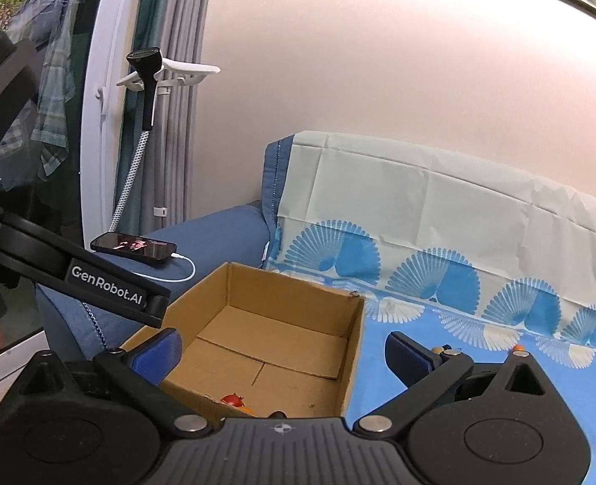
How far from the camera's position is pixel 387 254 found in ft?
2.73

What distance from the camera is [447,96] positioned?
825 mm

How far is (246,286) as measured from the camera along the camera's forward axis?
2.072 ft

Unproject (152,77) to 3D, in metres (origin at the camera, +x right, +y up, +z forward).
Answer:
(-0.426, 0.498, 0.772)

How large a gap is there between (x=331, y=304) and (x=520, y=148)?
2.541ft

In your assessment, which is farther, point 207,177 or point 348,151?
point 207,177

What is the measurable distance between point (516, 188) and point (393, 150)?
37.3 cm

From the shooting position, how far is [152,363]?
0.10 m

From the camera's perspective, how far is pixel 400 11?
79.6 cm

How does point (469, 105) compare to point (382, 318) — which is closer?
point (382, 318)

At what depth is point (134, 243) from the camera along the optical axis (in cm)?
53.6

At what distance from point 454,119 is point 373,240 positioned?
46.8 centimetres

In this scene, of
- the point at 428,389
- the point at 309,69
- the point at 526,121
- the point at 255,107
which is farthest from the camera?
the point at 255,107

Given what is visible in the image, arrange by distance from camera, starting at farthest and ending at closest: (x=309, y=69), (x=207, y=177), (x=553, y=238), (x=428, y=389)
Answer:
(x=207, y=177) → (x=309, y=69) → (x=553, y=238) → (x=428, y=389)

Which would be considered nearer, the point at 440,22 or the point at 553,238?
the point at 553,238

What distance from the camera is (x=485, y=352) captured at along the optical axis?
0.62 metres

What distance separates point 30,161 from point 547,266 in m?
2.08

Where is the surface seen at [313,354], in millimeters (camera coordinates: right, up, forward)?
(30, -202, 546)

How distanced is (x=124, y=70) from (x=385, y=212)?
3.572ft

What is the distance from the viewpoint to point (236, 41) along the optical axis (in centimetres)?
102.6

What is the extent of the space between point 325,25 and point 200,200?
84.7cm

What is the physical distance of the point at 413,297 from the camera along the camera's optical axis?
81.9 centimetres

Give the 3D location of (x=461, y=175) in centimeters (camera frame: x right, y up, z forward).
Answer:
(44.3, 18.6, 76.1)
